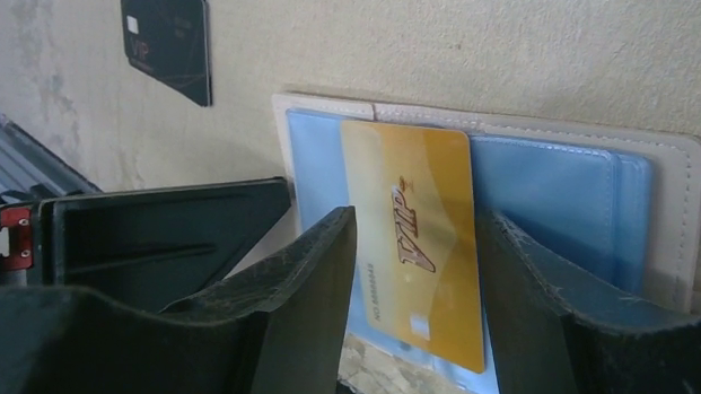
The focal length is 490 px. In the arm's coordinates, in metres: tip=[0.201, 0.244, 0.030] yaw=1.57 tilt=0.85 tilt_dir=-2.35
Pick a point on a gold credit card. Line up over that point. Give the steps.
Gold credit card: pixel (406, 162)
Where the gripper would land: (438, 209)
Gap right in the picture ≈ -0.013 m
Gap up in the picture ≈ 0.014 m
Picture right, in the arm's axes = (cos(yaw), sin(yaw)) = (cos(1.57), sin(1.57)) = (0.001, 1.000)
Picture up, in the arm's axes = (-sin(yaw), cos(yaw)) = (-1.000, 0.001)
Move = gap right · picture right + gap up · picture up = -0.013 · (0.001, 1.000) + 0.014 · (-1.000, 0.001) = (-0.014, -0.013) m
Goal = tip + move = (0.201, 0.244) + (-0.014, -0.013) = (0.187, 0.231) m
Length of the move = √((-0.014)² + (-0.013)²) = 0.019 m
Lined up before moving (within 0.02 m)? 0.019 < 0.02, so yes
